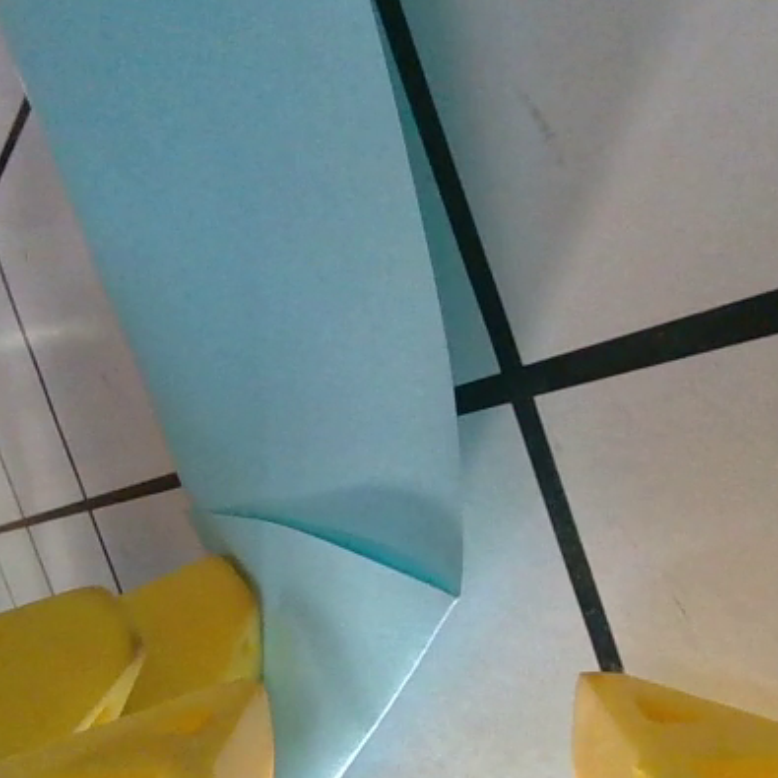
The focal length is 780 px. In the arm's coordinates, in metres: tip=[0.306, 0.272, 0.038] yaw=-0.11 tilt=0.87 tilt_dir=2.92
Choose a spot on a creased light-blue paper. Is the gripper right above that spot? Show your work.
Creased light-blue paper: at (211, 97)
Going straight down, the gripper lands at: (549, 637)
Offset right in the picture ≈ -0.061 m
Offset up in the picture ≈ 0.072 m
Picture right, in the arm's axes = (cos(yaw), sin(yaw)) = (cos(-0.11), sin(-0.11)) = (0.994, -0.110)
Picture up, in the arm's axes = (-sin(yaw), cos(yaw)) = (0.110, 0.994)
Move = offset right × picture right + offset up × picture up = -0.061 × (0.994, -0.110) + 0.072 × (0.110, 0.994) = (-0.053, 0.078) m
Goal = tip + move = (0.306, 0.272) + (-0.053, 0.078) = (0.253, 0.350) m
Length of the move = √((-0.053)² + 0.078²) = 0.094 m
Lined up (within 0.02 m)? 0.094 ≥ 0.02, so no
